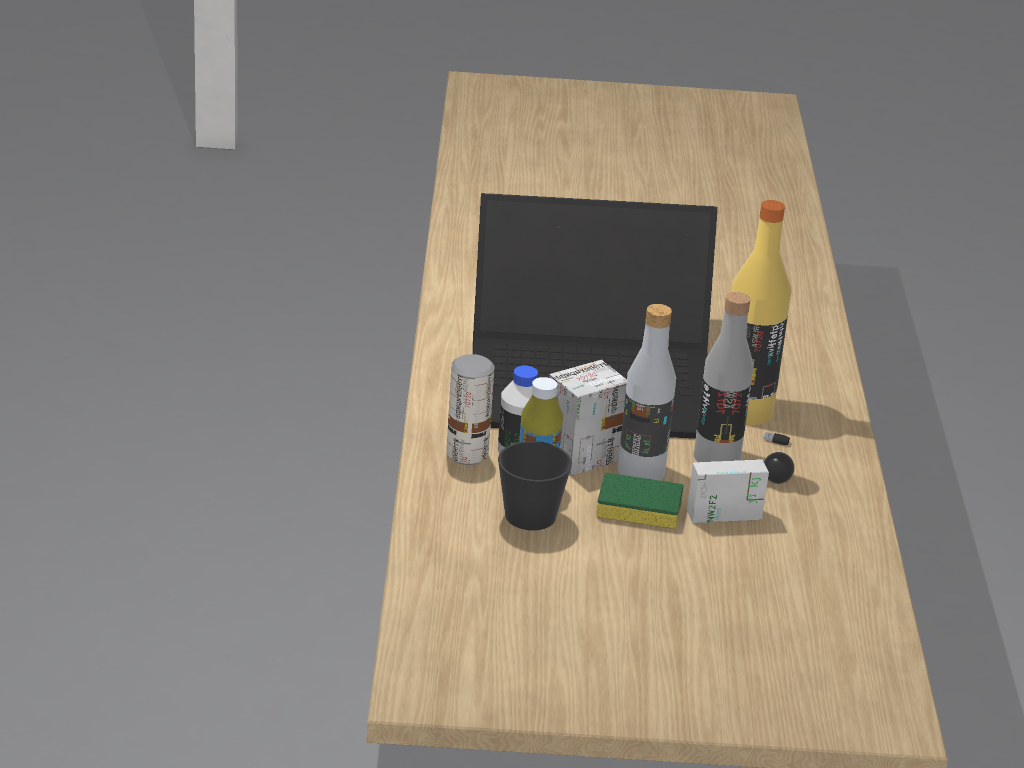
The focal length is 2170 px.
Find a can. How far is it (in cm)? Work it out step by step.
Position in the image: (470, 409)
Opposite edges: (467, 464), (473, 354)
Apparent size = √((473 - 467)² + (464 - 354)²) = 110 px
Real size ≈ 14.1 cm
Depth = focal length × real size / apparent size = 2170 × 14.1 / 110 = 278.2 cm
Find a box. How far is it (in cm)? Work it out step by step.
Position in the image: (727, 491)
Opposite edges: (689, 492), (765, 489)
Apparent size = √((765 - 689)² + (492 - 489)²) = 76 px
Real size ≈ 9.4 cm
Depth = focal length × real size / apparent size = 2170 × 9.4 / 76 = 268.4 cm
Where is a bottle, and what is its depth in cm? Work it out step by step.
Position in the image: (649, 401)
Opposite edges: (626, 388), (674, 393)
Apparent size = √((674 - 626)² + (393 - 388)²) = 48 px
Real size ≈ 5.8 cm
Depth = focal length × real size / apparent size = 2170 × 5.8 / 48 = 262.2 cm
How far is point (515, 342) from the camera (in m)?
2.96
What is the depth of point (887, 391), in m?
4.22
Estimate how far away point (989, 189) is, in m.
5.05
